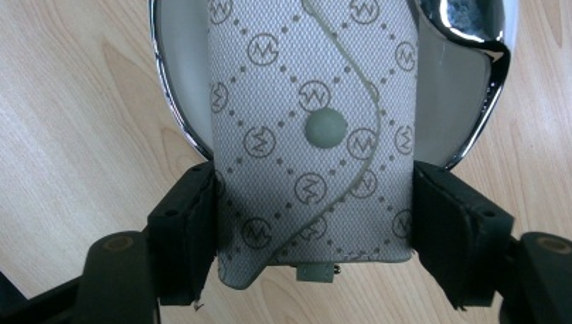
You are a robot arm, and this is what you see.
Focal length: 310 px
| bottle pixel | not in view |
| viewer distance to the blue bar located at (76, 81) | not in frame |
| depth reading for the spot at (190, 135) | 12.4cm |
